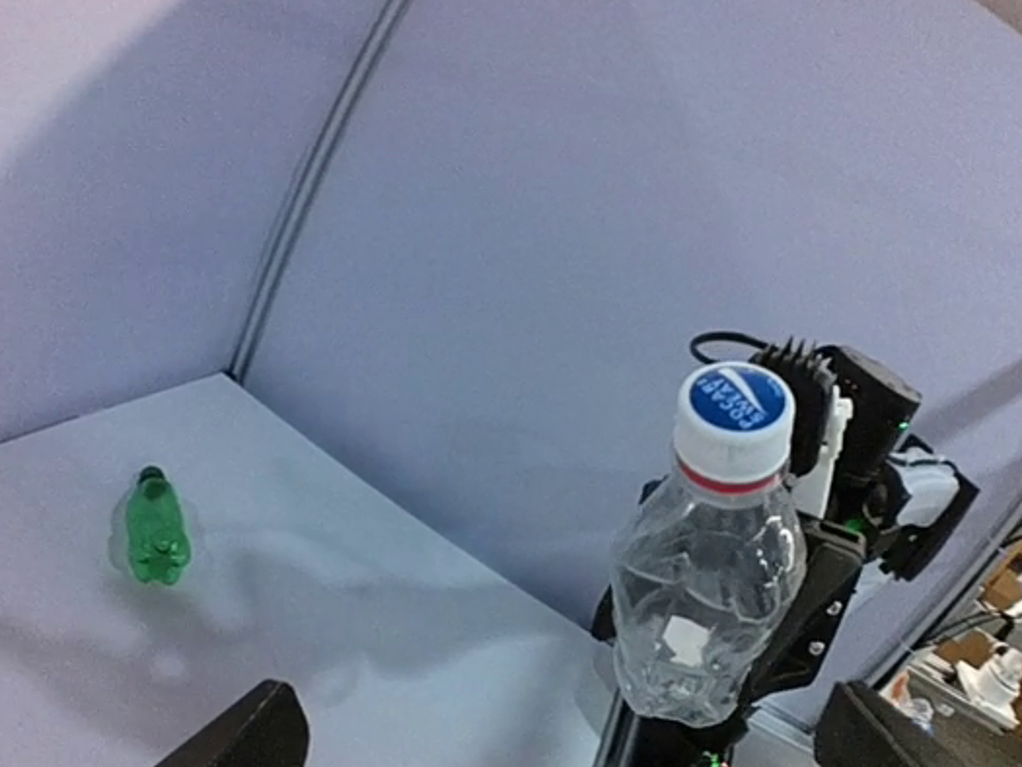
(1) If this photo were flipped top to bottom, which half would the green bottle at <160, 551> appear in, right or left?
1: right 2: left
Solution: 2: left
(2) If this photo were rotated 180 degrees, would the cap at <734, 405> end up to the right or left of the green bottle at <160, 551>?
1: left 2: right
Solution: 1: left
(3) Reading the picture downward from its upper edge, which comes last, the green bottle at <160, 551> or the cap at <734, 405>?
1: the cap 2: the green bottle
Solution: 2: the green bottle
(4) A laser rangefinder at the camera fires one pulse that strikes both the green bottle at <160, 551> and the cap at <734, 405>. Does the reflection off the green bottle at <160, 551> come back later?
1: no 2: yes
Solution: 2: yes
